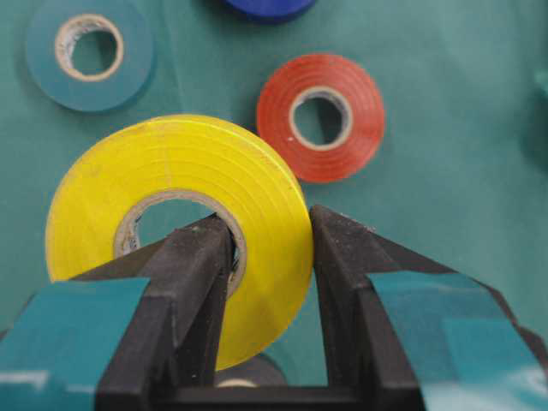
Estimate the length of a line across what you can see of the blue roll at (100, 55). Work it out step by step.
Real size ≈ 7.2 cm
Opposite edges: (26, 55), (152, 55)
Size in pixels = 152 - 26 = 126 px
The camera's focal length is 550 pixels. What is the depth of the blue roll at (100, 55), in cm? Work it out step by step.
Depth = focal length · real size / size in pixels = 550 · 7.2 / 126 = 31.4 cm
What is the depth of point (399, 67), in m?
0.341
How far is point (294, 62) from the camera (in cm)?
32.0
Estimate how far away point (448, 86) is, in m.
0.342
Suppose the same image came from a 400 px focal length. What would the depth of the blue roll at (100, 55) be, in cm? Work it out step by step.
Depth = focal length · real size / size in pixels = 400 · 7.2 / 126 = 22.9 cm
